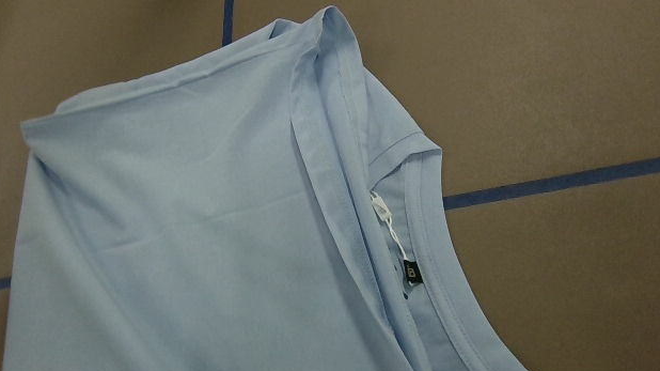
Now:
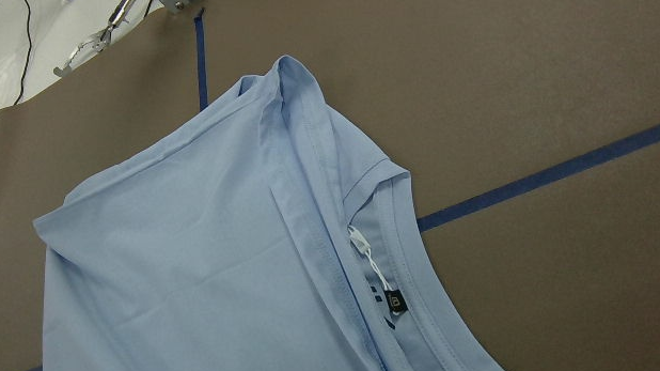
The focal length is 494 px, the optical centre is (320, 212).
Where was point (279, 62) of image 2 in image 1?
[324, 12]
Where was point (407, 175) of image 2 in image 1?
[439, 152]
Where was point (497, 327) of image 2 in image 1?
[510, 313]
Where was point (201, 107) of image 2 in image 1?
[224, 42]
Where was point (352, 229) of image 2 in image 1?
[375, 195]
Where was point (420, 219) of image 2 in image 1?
[446, 198]
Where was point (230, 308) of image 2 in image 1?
[233, 251]
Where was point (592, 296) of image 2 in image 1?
[607, 299]
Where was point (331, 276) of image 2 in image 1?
[350, 237]
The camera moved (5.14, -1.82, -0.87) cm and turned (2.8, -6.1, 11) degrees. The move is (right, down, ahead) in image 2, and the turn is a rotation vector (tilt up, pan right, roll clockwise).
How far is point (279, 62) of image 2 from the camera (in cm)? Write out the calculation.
Same point in image 1: (324, 12)
Lens distortion: small
Corrected for the turn = (324, 12) rotated by (-2.8, 6.1, -11) degrees = (340, 37)
Parallax in x = 340 - 279 = 61 px
Pixels from centre = 340 - 320 = 20 px
Depth = (focal length * move right - pixels from centre * move ahead) / parallax = (494 * 5.14 - 20 * (-0.87)) / 61 = (2539.16 - (-17.4)) / 61 = 2556.56 / 61 = 41.9 cm
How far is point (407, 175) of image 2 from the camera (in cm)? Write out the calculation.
Same point in image 1: (439, 152)
Lens distortion: small
Corrected for the turn = (439, 152) rotated by (-2.8, 6.1, -11) degrees = (483, 148)
Parallax in x = 483 - 407 = 76 px
Pixels from centre = 483 - 320 = 163 px
Depth = (focal length * move right - pixels from centre * move ahead) / parallax = (494 * 5.14 - 163 * (-0.87)) / 76 = (2539.16 - (-141.81)) / 76 = 2680.97 / 76 = 35.3 cm
